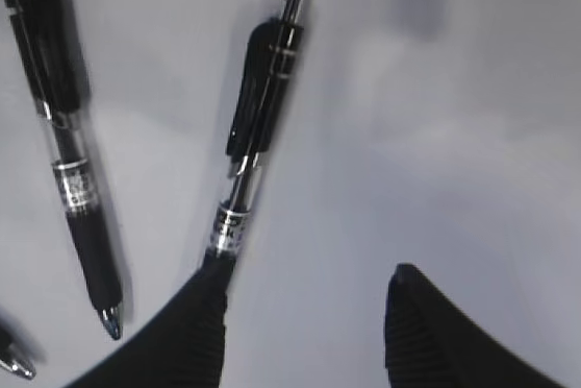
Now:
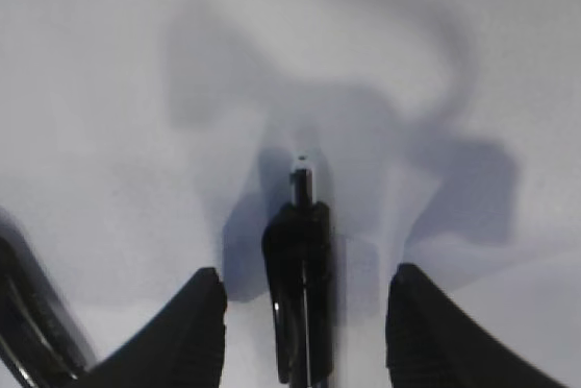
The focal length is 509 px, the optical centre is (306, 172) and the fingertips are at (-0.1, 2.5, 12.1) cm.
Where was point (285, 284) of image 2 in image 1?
[255, 71]
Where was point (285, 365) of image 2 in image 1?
[234, 141]
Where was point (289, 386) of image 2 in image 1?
[232, 156]
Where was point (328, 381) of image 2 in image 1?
[261, 156]
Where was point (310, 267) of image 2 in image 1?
[278, 61]
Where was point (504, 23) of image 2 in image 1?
out of view
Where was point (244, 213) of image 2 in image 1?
[240, 14]
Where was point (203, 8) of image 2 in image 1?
out of view
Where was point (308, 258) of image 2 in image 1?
[279, 54]
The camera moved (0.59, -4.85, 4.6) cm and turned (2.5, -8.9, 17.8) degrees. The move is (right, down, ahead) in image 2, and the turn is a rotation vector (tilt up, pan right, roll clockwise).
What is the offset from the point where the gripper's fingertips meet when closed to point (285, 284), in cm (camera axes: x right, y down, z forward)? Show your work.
In image 1: (255, 71)
Lens distortion: small
Without the rotation = (255, 71) rotated by (-2.5, 8.9, -17.8) degrees = (308, 102)
Disparity in y = 102 - 284 = -182 px
Pixels from centre = 102 - 172 = -70 px
Depth = (focal length * move down - pixels from centre * move ahead) / disparity = (509 * (-4.85) - (-70) * 4.6) / (-182) = (-2468.65 - (-322)) / (-182) = -2146.65 / (-182) = 11.8 cm
Right of the camera = (x - centre x) * depth / focal length = (285 - 306) * 11.8 / 509 = -0.5 cm
Down from the camera = (y - centre y) * depth / focal length = (284 - 172) * 11.8 / 509 = 2.6 cm
From the fingertips = (right, down, depth) - fingertips = (-0.5, 2.6, 11.8) - (-0.1, 2.5, 12.1) = (-0.4, 0.1, -0.3) cm
If I closed now, would that point be between the fingertips? yes
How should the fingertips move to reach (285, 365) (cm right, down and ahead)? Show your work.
In image 1: (234, 141)
Lens distortion: small
Without the rotation = (234, 141) rotated by (-2.5, 8.9, -17.8) degrees = (310, 174)
Disparity in y = 174 - 365 = -191 px
Pixels from centre = 174 - 172 = 2 px
Depth = (focal length * move down - pixels from centre * move ahead) / disparity = (509 * (-4.85) - 2 * 4.6) / (-191) = (-2468.65 - 9.2) / (-191) = -2477.85 / (-191) = 13.0 cm
Right of the camera = (x - centre x) * depth / focal length = (285 - 306) * 13.0 / 509 = -0.5 cm
Down from the camera = (y - centre y) * depth / focal length = (365 - 172) * 13.0 / 509 = 4.9 cm
From the fingertips = (right, down, depth) - fingertips = (-0.5, 4.9, 13.0) - (-0.1, 2.5, 12.1) = (-0.4, 2.4, 0.9) cm
If I closed now, would that point be between the fingertips? no
